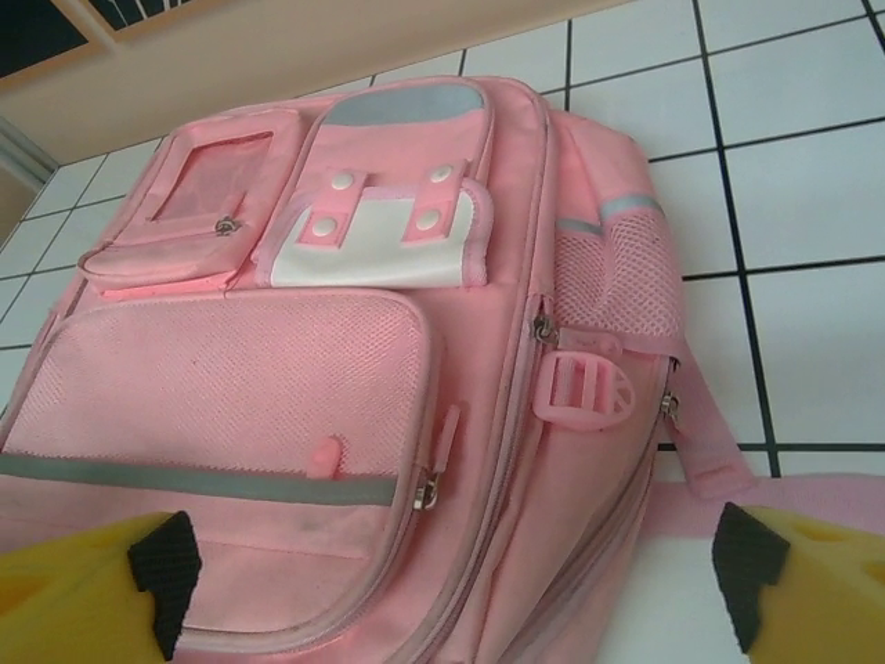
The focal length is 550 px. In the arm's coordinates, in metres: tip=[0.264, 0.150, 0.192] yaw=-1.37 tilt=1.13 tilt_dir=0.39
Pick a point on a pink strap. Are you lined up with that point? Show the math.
Pink strap: pixel (849, 501)
Going straight down, the gripper lands at: (610, 653)
Offset right in the picture: about 0.108 m
Offset up in the picture: about 0.050 m
Picture right, in the arm's axes = (cos(yaw), sin(yaw)) = (cos(-1.37), sin(-1.37)) = (0.199, -0.980)
Picture up, in the arm's axes = (-sin(yaw), cos(yaw)) = (0.980, 0.199)
Move = offset right * picture right + offset up * picture up = 0.108 * (0.199, -0.980) + 0.050 * (0.980, 0.199) = (0.070, -0.096) m
Target = tip + move = (0.264, 0.150) + (0.070, -0.096) = (0.334, 0.054) m
Distance to move = sqrt(0.070^2 + (-0.096)^2) = 0.119 m
Lined up (within 0.02 m)? 0.119 >= 0.02, so no
